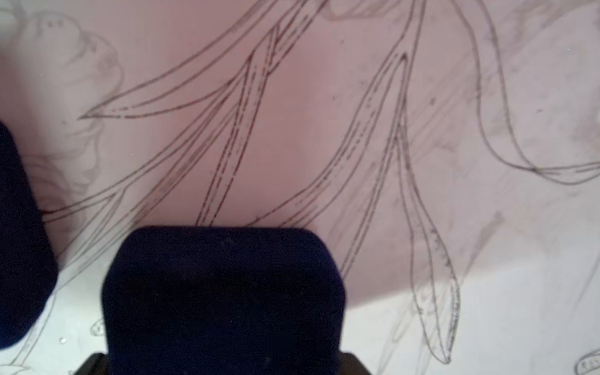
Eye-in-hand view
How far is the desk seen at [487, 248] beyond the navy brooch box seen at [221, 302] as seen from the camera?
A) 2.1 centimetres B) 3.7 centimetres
B)
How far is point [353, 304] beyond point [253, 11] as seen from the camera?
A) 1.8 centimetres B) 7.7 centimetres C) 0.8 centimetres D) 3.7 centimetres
D)
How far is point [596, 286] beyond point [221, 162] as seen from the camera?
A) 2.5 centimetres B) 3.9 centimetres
B)
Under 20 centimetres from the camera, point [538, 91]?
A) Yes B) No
A)
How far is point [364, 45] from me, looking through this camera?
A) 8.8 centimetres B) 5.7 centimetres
A)
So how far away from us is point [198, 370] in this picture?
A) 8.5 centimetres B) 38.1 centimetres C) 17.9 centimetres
A)
